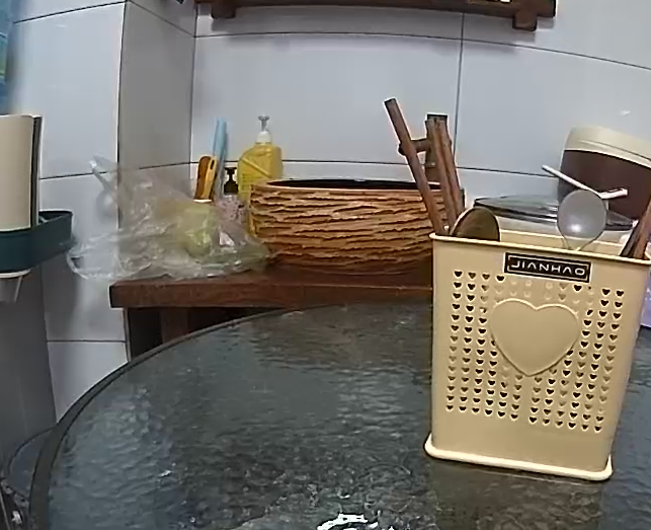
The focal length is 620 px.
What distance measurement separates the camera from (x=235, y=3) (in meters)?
1.31

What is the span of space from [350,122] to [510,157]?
14.42 inches

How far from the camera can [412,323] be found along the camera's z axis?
29.49 inches

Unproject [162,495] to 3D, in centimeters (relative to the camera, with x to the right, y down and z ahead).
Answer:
(-10.9, 14.2, 37.3)

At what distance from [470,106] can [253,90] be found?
48.3cm

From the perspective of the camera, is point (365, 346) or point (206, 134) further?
point (206, 134)

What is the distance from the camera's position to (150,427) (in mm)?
475

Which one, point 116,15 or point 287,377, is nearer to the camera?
point 287,377

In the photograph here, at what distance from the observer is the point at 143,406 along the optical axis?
514 mm

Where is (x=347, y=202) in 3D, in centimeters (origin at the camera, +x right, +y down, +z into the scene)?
(3.3, -9.9, 97.2)

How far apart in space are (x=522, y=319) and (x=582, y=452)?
0.10 m

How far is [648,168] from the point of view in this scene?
3.588ft

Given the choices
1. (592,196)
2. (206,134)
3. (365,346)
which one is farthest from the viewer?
(206,134)

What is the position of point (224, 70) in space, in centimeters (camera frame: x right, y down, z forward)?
(-23.9, -45.4, 138.1)

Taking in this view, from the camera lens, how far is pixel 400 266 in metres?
1.03

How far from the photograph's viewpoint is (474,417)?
0.40 meters

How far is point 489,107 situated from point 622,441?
104.6cm

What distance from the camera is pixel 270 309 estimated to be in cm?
99.4

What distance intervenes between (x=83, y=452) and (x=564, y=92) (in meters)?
1.27

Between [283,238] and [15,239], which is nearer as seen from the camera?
[15,239]

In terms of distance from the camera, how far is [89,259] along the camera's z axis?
3.361 feet

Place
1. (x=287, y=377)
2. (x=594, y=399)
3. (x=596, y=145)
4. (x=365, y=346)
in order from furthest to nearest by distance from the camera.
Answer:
(x=596, y=145)
(x=365, y=346)
(x=287, y=377)
(x=594, y=399)

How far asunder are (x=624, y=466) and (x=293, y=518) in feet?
0.80
